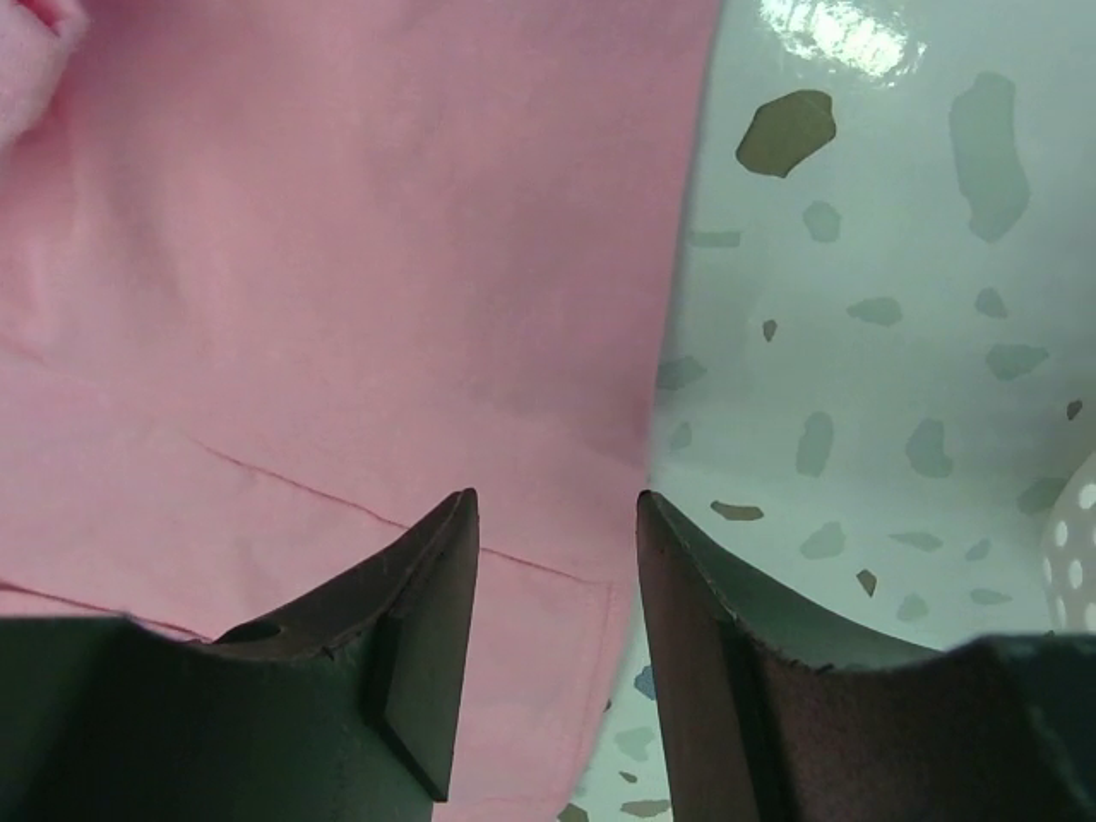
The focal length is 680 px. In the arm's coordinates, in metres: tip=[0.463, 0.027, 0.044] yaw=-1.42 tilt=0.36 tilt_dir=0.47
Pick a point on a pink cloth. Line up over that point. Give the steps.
Pink cloth: pixel (336, 252)
Spot straight below the gripper: (570, 430)
Offset right in the picture ≈ -0.055 m
Offset up in the picture ≈ 0.046 m
Picture right, in the arm's axes = (cos(yaw), sin(yaw)) = (cos(-1.42), sin(-1.42)) = (0.150, -0.989)
Picture up, in the arm's axes = (-sin(yaw), cos(yaw)) = (0.989, 0.150)
Move = offset right · picture right + offset up · picture up = -0.055 · (0.150, -0.989) + 0.046 · (0.989, 0.150) = (0.037, 0.061) m
Goal = tip + move = (0.463, 0.027) + (0.037, 0.061) = (0.500, 0.088) m
Distance to move = √(0.037² + 0.061²) = 0.071 m
Lined up before the move (within 0.02 m)? 0.071 ≥ 0.02, so no
